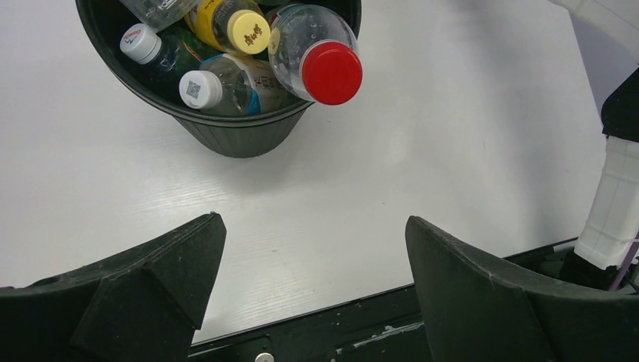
Is the yellowish bottle at <227, 23> on the gripper's right or left side?

left

how far forward must the claw go to be level with the yellowish bottle at <227, 23>
Round it.

0.18 m

